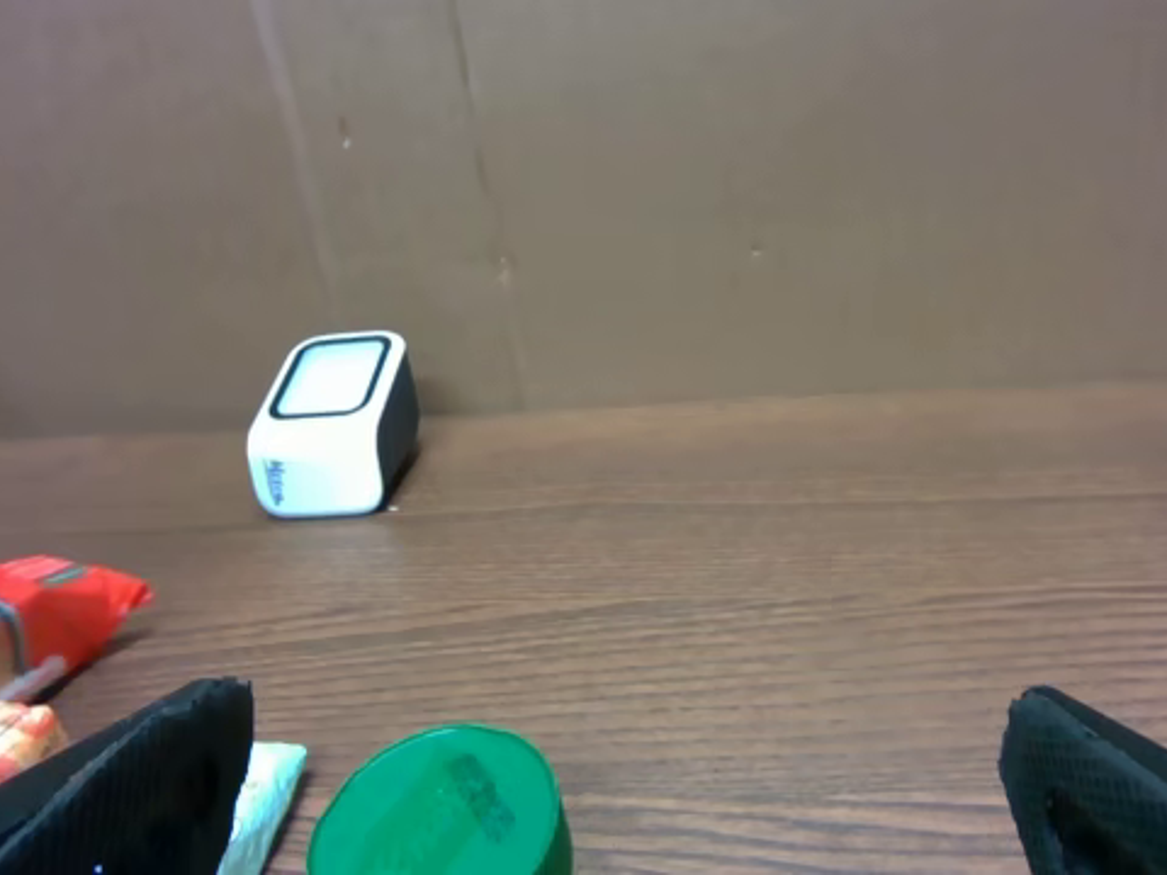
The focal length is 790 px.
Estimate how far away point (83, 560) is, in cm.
50.9
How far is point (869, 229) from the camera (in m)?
0.562
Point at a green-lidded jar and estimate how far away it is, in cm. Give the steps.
Position in the image: (446, 810)
Opposite edges: (336, 799), (557, 799)
Size in pixels = 557 - 336 = 221 px
True size ≈ 6.1 cm
Distance from the camera = focal length × true size / size in pixels = 790 × 6.1 / 221 = 21.8 cm
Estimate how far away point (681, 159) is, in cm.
55.7
